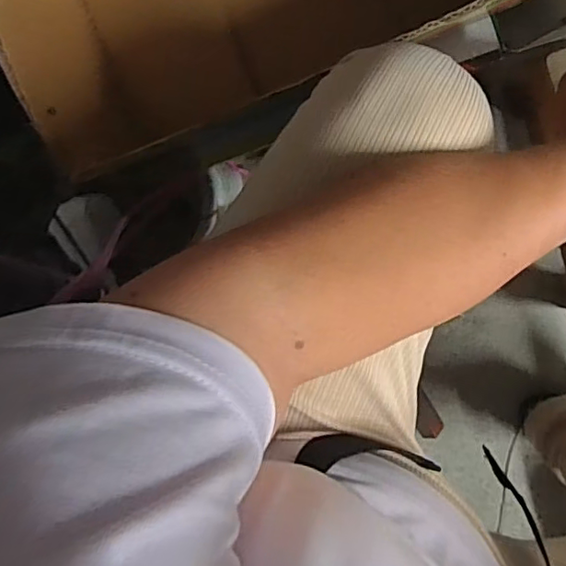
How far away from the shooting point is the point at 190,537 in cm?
16.7

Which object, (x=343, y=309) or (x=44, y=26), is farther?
(x=44, y=26)

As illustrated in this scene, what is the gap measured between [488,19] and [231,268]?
34.6 centimetres

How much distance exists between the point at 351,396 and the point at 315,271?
0.520 feet

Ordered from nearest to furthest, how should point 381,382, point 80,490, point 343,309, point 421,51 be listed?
1. point 80,490
2. point 343,309
3. point 421,51
4. point 381,382

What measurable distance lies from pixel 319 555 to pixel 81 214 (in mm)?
483

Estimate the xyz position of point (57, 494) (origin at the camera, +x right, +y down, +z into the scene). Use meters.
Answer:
(-0.047, 0.043, 0.153)

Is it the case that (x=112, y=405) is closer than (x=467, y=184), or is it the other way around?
(x=112, y=405)

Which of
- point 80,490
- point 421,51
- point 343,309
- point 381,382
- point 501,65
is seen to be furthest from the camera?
point 501,65

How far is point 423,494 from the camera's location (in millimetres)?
373

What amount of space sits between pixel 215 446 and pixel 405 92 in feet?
0.629

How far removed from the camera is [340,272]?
234 mm

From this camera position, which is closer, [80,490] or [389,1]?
[80,490]

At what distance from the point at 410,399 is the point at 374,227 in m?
0.217

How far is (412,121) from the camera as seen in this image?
0.277m

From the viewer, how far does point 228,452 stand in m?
0.191

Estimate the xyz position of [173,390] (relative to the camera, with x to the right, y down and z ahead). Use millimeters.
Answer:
(-29, 28, 187)

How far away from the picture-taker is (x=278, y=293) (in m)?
0.225

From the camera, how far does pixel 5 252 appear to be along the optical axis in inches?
27.54

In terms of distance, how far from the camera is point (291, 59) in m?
0.472

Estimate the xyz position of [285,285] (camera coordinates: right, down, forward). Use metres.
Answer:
(0.003, -0.001, 0.226)

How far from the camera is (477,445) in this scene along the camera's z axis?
822 millimetres

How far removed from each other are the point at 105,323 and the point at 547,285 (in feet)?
2.264
